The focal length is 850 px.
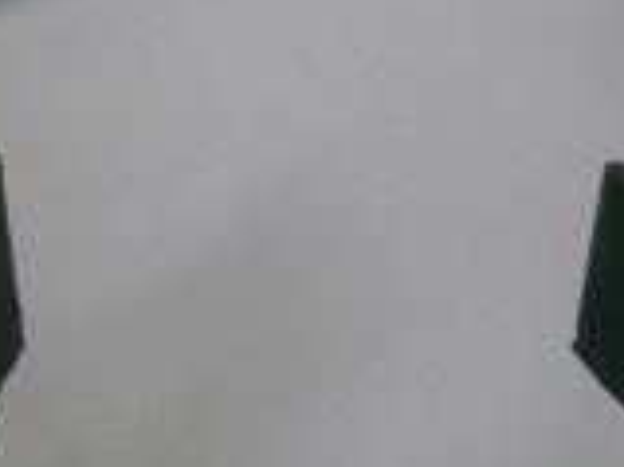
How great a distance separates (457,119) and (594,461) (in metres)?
0.087

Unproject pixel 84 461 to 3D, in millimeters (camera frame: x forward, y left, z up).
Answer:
(149, 41, -41)

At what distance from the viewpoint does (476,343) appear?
0.187 metres

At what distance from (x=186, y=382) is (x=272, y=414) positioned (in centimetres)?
1.8

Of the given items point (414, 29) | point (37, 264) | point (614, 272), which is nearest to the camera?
point (614, 272)

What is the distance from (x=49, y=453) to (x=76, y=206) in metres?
0.051

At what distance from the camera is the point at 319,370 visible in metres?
0.172

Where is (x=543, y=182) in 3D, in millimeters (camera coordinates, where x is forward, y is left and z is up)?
(217, -57, 13)

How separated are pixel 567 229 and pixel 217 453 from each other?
0.104m

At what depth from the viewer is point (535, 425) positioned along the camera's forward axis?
181 millimetres

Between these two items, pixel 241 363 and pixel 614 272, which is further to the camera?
pixel 241 363

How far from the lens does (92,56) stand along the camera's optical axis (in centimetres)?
19.3

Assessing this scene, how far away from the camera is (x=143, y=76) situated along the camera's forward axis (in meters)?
0.194

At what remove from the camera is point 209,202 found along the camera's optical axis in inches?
7.21

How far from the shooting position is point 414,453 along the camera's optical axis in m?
0.170

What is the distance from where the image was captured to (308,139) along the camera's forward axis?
7.88 inches

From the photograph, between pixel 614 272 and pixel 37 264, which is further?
pixel 37 264

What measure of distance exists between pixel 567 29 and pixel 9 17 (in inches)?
6.00

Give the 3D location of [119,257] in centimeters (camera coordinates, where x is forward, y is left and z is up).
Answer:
(17.0, 3.9, -0.5)

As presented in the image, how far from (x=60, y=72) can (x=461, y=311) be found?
0.103m

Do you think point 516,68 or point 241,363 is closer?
point 241,363

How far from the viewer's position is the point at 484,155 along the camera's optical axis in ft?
0.705

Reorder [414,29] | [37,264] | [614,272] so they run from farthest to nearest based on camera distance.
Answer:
[414,29] > [37,264] > [614,272]
